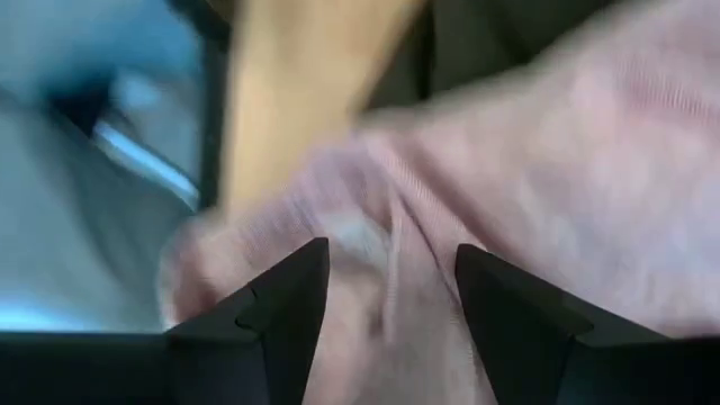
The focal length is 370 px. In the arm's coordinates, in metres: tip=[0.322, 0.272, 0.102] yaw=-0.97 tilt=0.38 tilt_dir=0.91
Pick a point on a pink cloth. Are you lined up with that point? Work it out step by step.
Pink cloth: at (448, 164)
Where the gripper would land: (401, 235)
Gap right in the image ~ 0.020 m
Gap up in the image ~ 0.035 m
Image right, in the arm's axes = (cos(yaw), sin(yaw)) = (cos(-0.97), sin(-0.97)) = (0.565, -0.825)
Image up, in the arm's axes = (-sin(yaw), cos(yaw)) = (0.825, 0.565)
Move = gap right * image right + gap up * image up = 0.020 * (0.565, -0.825) + 0.035 * (0.825, 0.565) = (0.040, 0.003) m
Goal = tip + move = (0.322, 0.272) + (0.040, 0.003) = (0.362, 0.275) m
Length of the move = sqrt(0.040**2 + 0.003**2) = 0.040 m
Lined up (within 0.02 m)? 0.040 >= 0.02, so no
